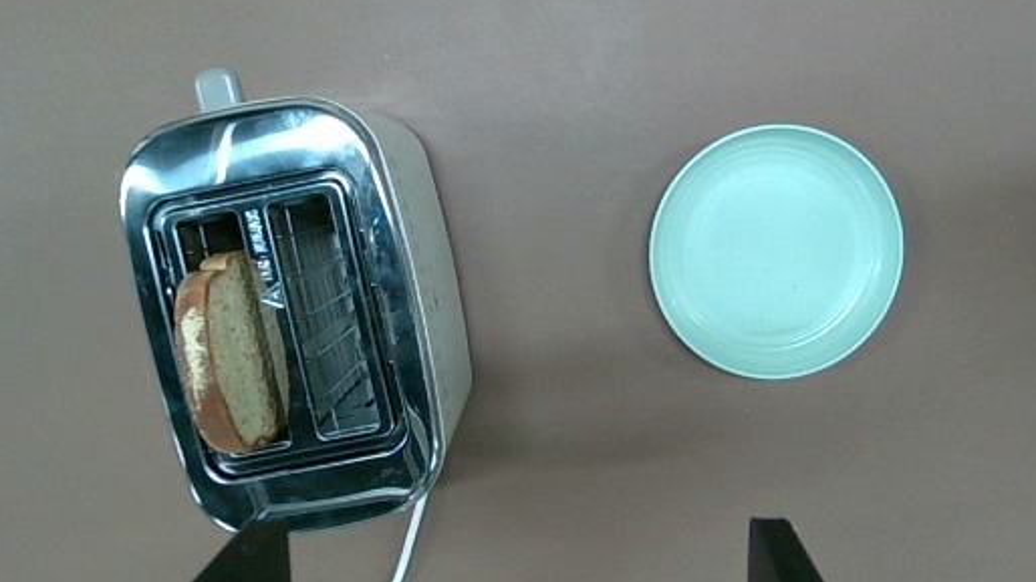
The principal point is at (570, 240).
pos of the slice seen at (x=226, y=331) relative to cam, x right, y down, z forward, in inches (-7.1, 1.9, 16.1)
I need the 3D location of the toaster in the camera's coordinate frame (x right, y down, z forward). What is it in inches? (-5.6, -1.2, 16.9)
